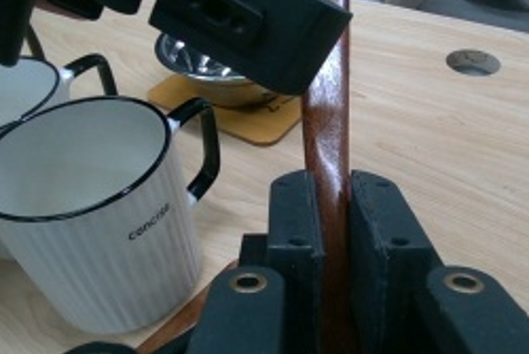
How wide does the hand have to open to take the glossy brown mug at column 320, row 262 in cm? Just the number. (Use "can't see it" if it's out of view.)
can't see it
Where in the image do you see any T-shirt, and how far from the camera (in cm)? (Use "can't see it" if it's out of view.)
can't see it
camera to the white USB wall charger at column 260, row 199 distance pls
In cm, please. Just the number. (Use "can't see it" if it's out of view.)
can't see it
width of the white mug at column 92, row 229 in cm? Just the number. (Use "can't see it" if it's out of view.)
8.6
